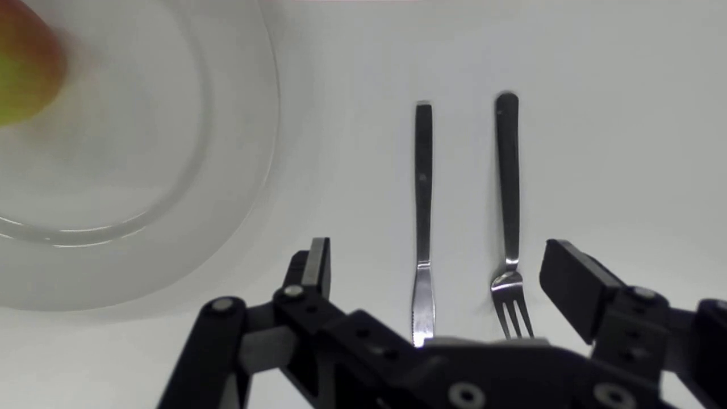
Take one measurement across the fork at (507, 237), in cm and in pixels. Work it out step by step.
Physical span ≈ 17.0 cm
Endpoints: (498, 97), (513, 326)
Span in the image = sqrt((513 - 498)^2 + (326 - 97)^2) = 229 px
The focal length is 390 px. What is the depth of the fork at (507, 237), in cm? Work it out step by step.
Distance from the camera = focal length * physical span / span in the image = 390 * 17.0 / 229 = 29.0 cm
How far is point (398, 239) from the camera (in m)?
0.27
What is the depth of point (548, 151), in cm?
26.8
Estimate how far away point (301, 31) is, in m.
0.23
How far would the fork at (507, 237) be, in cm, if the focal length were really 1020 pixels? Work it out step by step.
Distance from the camera = focal length * physical span / span in the image = 1020 * 17.0 / 229 = 75.7 cm
